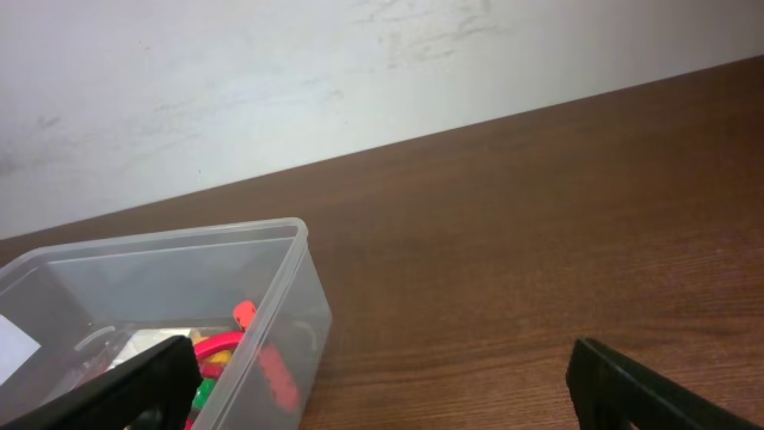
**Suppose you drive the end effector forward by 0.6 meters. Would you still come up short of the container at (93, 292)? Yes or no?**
no

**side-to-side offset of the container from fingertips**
0.291 meters to the left

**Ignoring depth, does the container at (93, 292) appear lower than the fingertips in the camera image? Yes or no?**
no

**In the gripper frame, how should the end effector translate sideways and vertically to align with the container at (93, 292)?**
0.291 meters to the left; 0.163 meters down

